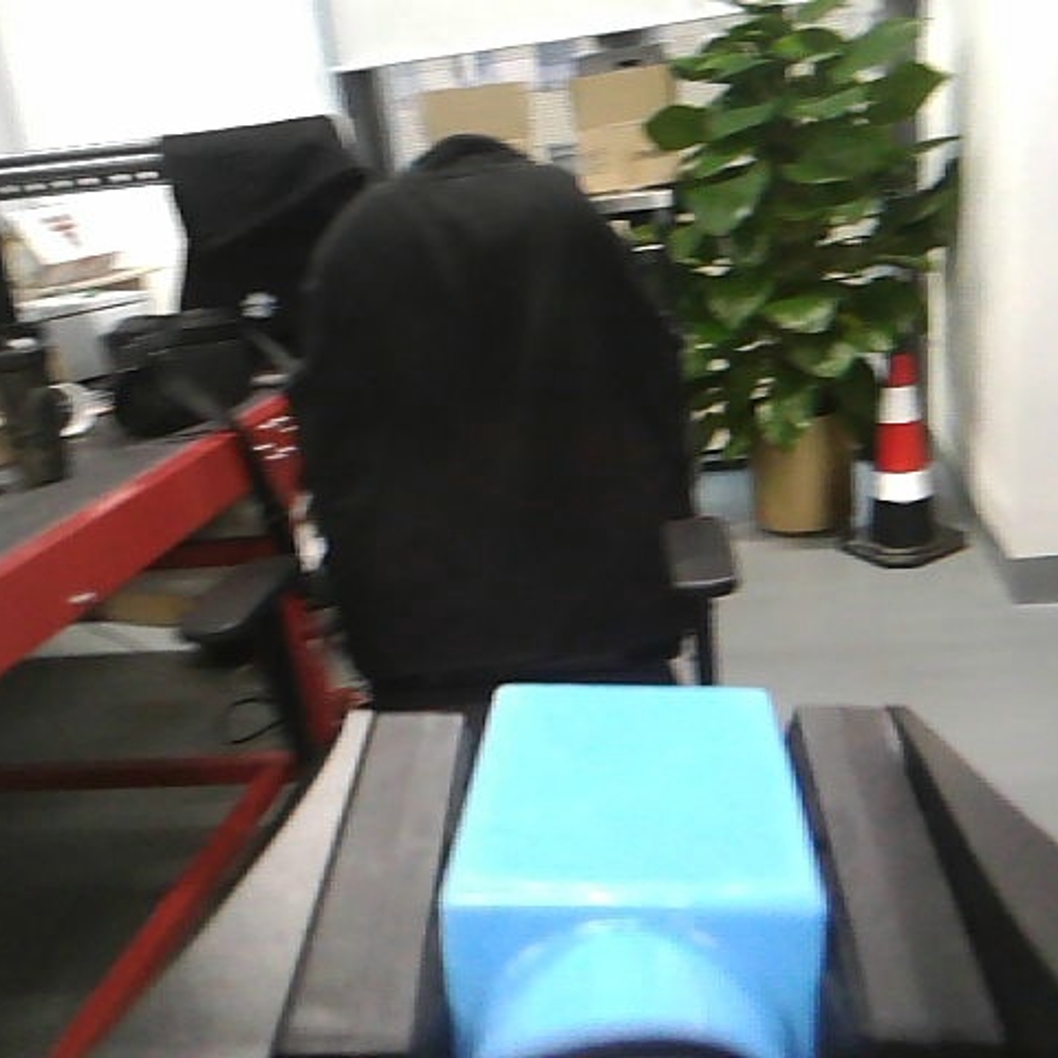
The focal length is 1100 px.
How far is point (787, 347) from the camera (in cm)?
253.4
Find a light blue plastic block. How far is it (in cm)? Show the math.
Position in the image: (631, 893)
Edges: (448, 871), (818, 871)
Apparent span = 818 - 448 = 370 px
Real span ≈ 2.9 cm
Distance from the camera = focal length × real span / apparent span = 1100 × 2.9 / 370 = 8.6 cm
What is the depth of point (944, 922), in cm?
8.4
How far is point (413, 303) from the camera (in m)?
1.454
